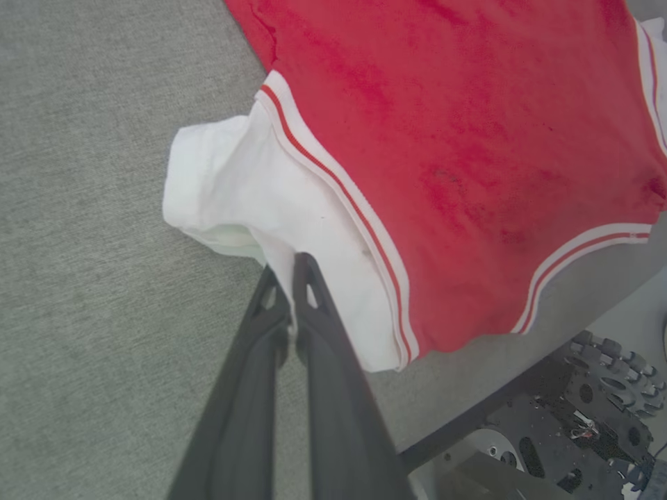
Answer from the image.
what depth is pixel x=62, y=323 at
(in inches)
About 5.2 in
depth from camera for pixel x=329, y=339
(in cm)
About 7.2 cm
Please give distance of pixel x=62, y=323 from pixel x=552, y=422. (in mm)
About 573 mm
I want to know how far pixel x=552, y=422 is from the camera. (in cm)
About 47.6 cm
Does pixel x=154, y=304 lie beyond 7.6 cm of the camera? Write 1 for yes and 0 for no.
1
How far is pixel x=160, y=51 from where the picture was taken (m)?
About 0.160 m
